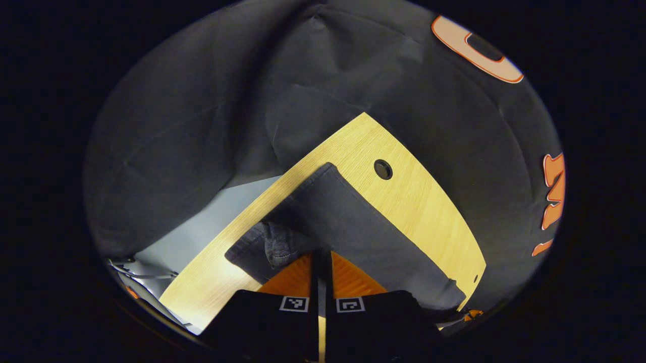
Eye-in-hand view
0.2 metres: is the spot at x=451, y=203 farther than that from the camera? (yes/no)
yes
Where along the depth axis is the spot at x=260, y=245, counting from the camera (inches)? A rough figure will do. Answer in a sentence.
The spot at x=260, y=245 is at a depth of 8 inches.
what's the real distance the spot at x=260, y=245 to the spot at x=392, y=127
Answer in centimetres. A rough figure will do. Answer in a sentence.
Measured in 3D, the distance from the spot at x=260, y=245 to the spot at x=392, y=127 is 52 centimetres.
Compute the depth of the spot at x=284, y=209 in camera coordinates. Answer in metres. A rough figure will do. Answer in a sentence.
The z-distance from the camera to the spot at x=284, y=209 is 0.24 metres.
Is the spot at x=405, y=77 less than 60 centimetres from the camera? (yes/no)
yes
